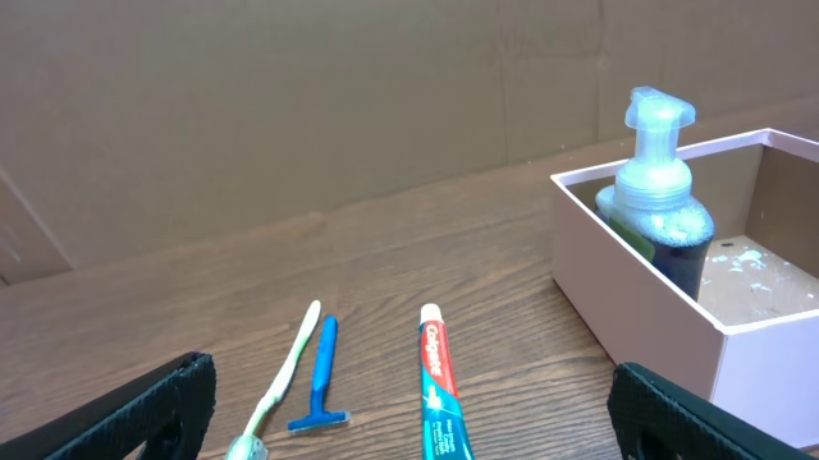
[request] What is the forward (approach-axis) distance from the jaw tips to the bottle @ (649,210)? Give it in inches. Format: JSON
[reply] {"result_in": 6.4}
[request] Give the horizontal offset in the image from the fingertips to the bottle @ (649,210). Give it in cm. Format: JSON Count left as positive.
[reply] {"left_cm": -14.7}
